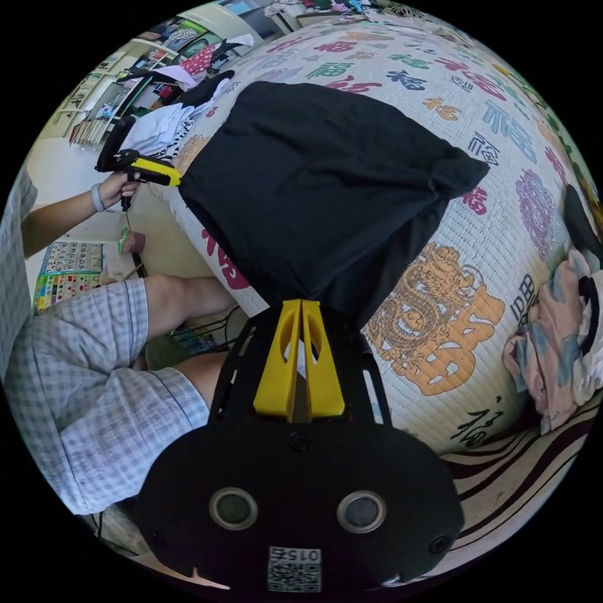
Q: How far back from the lens is the surface at column 402, row 217?
Options: 25 cm | 16 cm | 39 cm | 63 cm
A: 16 cm
Q: Of the two, the surface at column 283, row 395 and the surface at column 290, row 212, which is closest to the camera?
Options: the surface at column 290, row 212 | the surface at column 283, row 395
A: the surface at column 283, row 395
Q: Range to the surface at column 260, row 289?
Options: 5 cm | 23 cm | 8 cm | 14 cm
A: 23 cm
Q: What's the range from the camera to the surface at column 244, row 296?
Options: 26 cm | 8 cm | 14 cm | 48 cm
A: 26 cm
